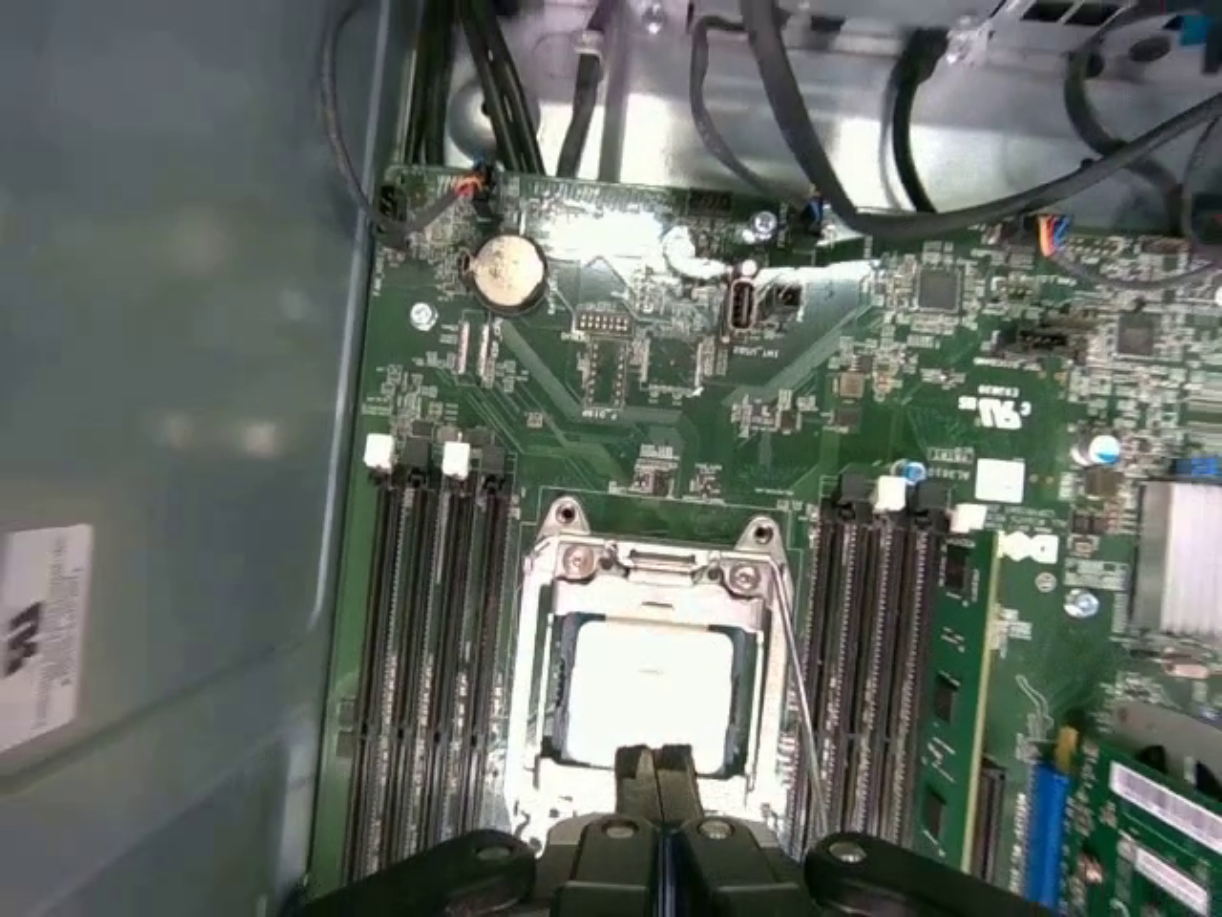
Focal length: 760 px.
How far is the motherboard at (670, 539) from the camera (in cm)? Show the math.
True size: about 23.0 cm
Edges: (345, 531), (1158, 551)
Apparent size = sqrt((1158 - 345)^2 + (551 - 531)^2) = 813 px
Depth = focal length * true size / apparent size = 760 * 23.0 / 813 = 21.5 cm
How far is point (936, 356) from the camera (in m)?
0.217
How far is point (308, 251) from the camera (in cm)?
18.3
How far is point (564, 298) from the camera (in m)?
0.218
